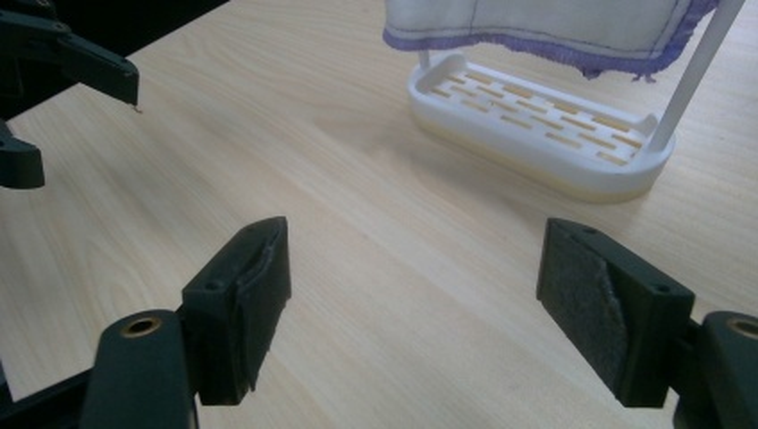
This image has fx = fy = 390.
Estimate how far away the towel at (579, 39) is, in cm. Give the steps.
True size ≈ 13.3 cm
Edge pixels: (385, 39), (687, 39)
Size in pixels = 687 - 385 = 302 px
Depth = focal length · true size / size in pixels = 390 · 13.3 / 302 = 17.2 cm
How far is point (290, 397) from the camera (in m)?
0.181
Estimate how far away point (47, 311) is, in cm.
23.5
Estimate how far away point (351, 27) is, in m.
0.384
